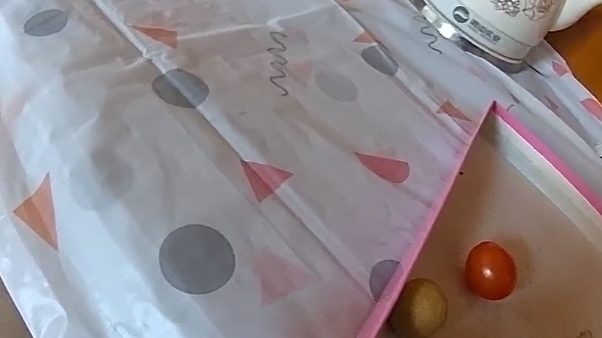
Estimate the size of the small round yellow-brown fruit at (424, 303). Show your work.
Real size ≈ 2.6 cm
Opposite edges: (408, 337), (435, 282)
Size in the image = √((435 − 408)² + (337 − 282)²) = 61 px
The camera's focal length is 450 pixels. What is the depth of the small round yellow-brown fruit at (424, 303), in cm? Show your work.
Depth = focal length × real size / size in the image = 450 × 2.6 / 61 = 19.2 cm
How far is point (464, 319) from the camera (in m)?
0.210
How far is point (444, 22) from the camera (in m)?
0.416
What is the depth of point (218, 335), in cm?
16.8
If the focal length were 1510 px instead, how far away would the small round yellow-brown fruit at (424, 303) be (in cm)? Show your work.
Depth = focal length × real size / size in the image = 1510 × 2.6 / 61 = 64.4 cm
